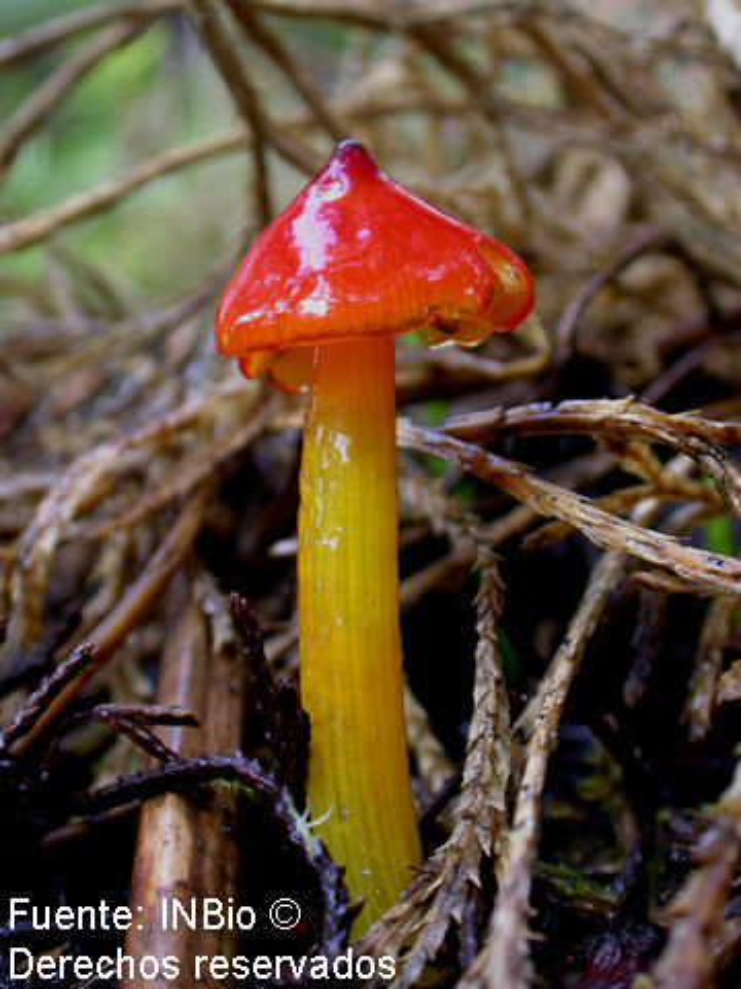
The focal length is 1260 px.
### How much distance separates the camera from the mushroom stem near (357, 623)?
roughly 11.5 centimeters

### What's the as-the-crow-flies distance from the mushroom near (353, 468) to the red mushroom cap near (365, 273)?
roughly 2.0 centimeters

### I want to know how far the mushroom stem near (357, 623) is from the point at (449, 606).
roughly 4.2 centimeters

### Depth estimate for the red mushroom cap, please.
roughly 10.4 centimeters

